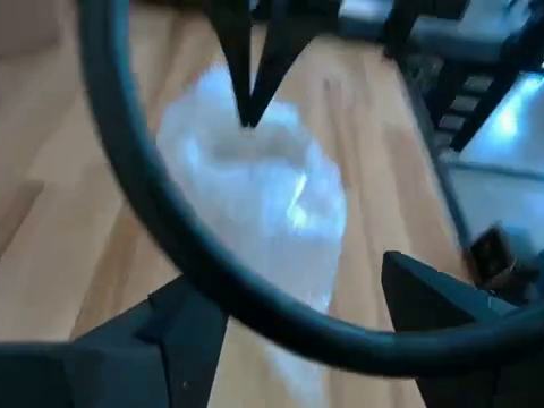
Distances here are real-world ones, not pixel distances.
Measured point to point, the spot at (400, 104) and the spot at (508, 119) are 2100 millimetres apart.
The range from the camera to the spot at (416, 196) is 388 millimetres.
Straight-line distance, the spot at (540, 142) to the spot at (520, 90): 592 millimetres.
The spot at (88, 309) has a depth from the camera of 258 millimetres.
